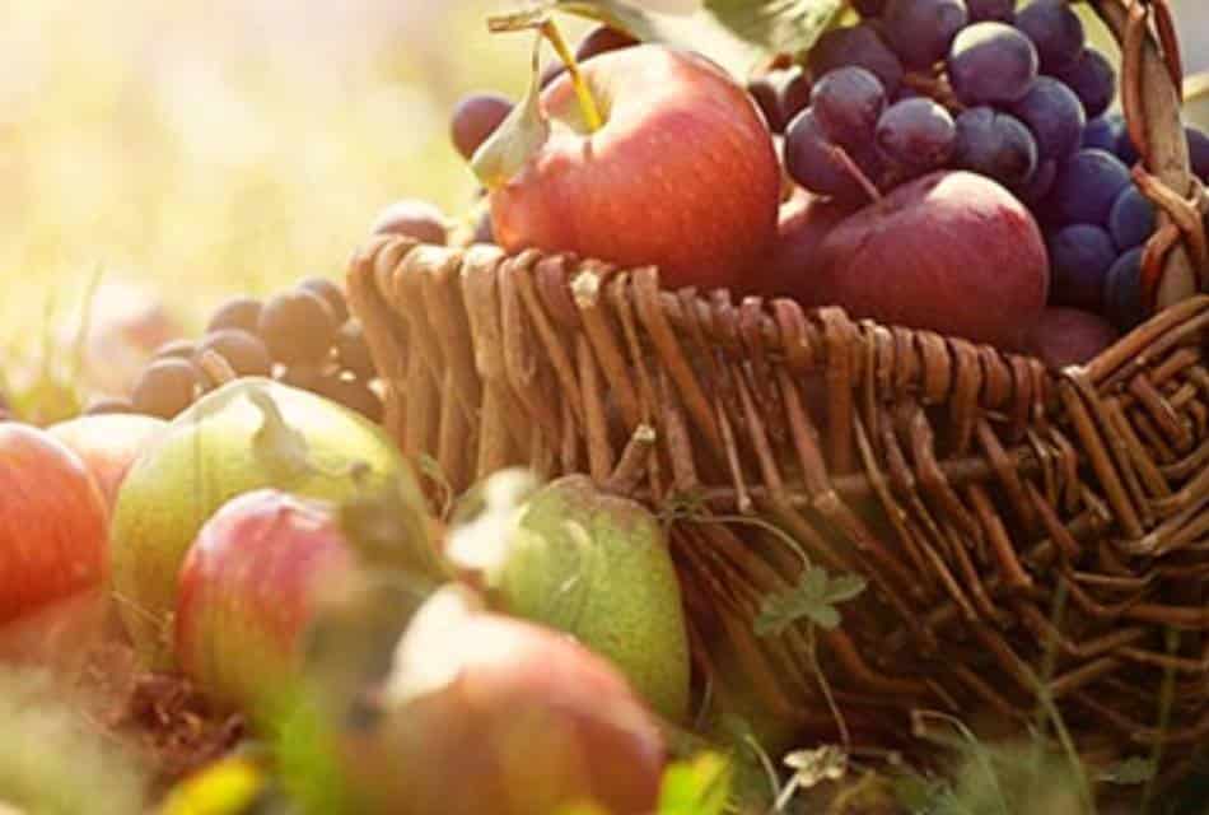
* **the purple grape located at (857, 55) compared to the green pear located at (587, 578), nearer:** The green pear.
* **point (731, 345) camera depth:** 0.87 m.
* **depth of point (1081, 508):** 0.89 m.
* **point (236, 673)-the apple leaf located at (514, 134) closer to camera:** Point (236, 673).
* **depth to the red apple located at (649, 172):** 0.91 m.
* **point (869, 559) camera depth:** 0.88 m.
* **d(the green pear located at (587, 578), the apple leaf located at (514, 134)):** 0.17 m.
* **d(the red apple located at (649, 172), the purple grape located at (857, 55)):** 0.08 m.
